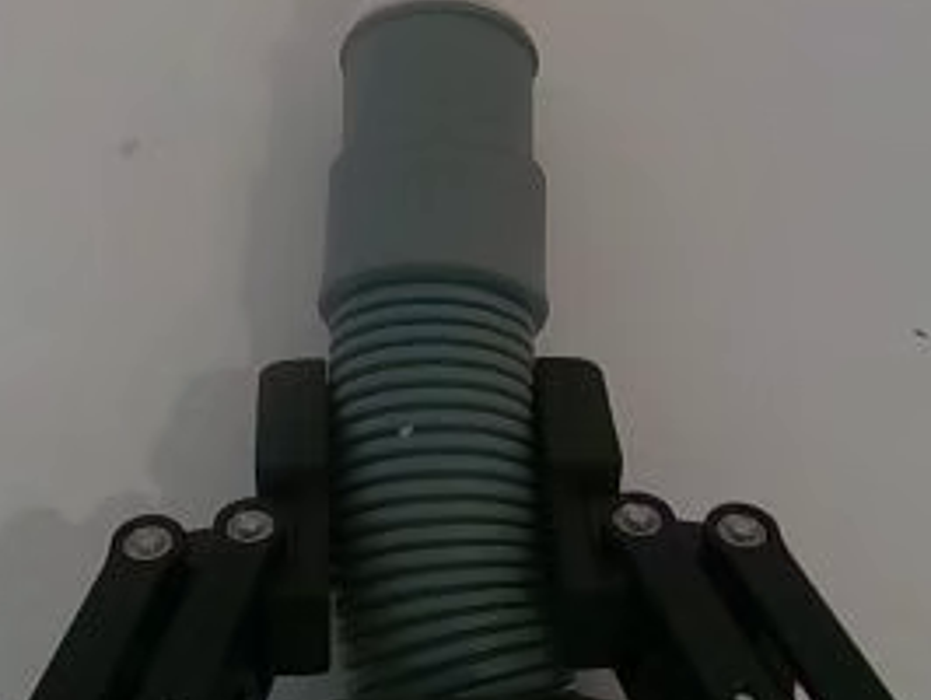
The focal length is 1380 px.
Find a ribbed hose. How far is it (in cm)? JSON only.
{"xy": [439, 540], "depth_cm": 15.0}
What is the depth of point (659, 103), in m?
0.172
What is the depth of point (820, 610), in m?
0.133
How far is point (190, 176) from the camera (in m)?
0.163
